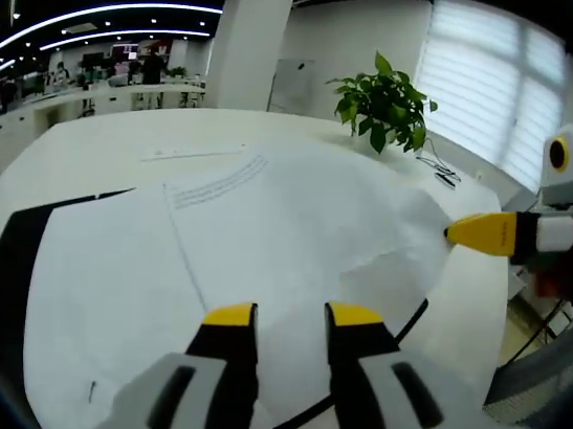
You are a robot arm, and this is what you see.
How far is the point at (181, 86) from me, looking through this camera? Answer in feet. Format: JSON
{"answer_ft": 7.0}
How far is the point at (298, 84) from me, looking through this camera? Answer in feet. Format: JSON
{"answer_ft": 9.6}
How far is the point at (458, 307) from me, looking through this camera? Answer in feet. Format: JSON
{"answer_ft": 0.6}
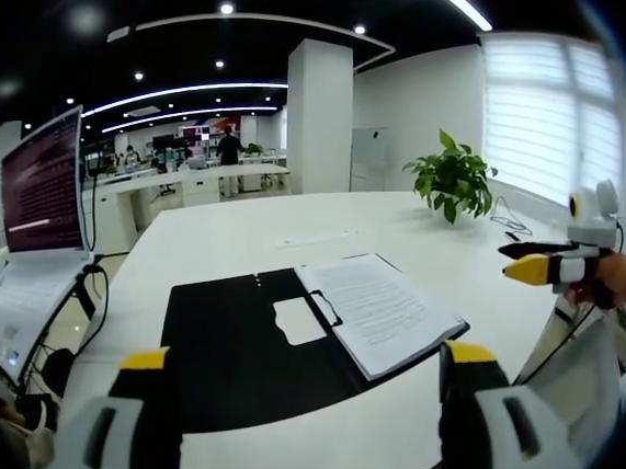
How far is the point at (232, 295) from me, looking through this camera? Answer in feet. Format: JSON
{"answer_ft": 1.3}
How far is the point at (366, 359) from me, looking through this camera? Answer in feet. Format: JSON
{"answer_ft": 0.9}
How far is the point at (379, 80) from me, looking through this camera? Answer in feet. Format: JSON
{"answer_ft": 10.2}
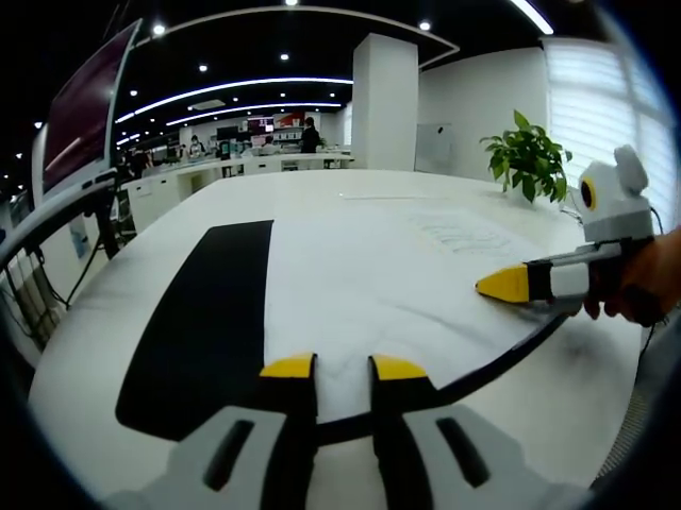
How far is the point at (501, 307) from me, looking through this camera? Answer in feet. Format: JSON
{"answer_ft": 0.5}
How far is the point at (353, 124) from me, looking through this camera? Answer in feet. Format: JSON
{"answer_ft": 9.2}
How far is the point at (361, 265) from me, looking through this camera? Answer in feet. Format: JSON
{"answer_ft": 0.7}
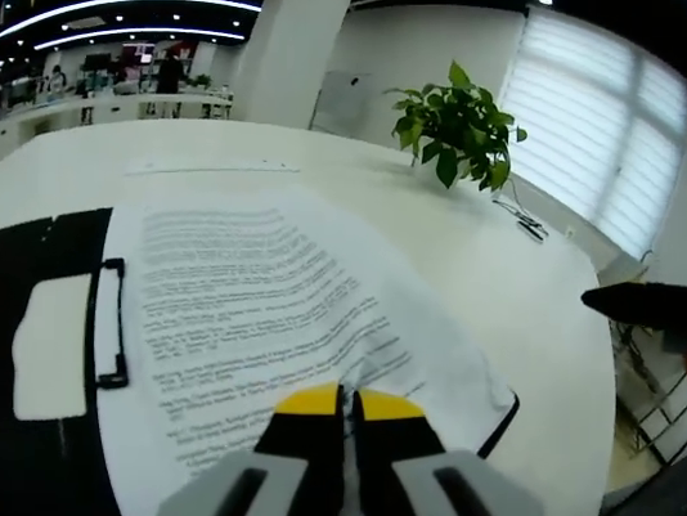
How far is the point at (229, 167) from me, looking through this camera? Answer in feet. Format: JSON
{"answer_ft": 1.2}
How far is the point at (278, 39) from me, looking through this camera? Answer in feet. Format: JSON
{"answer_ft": 6.2}
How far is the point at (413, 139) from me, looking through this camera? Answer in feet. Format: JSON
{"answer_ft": 2.0}
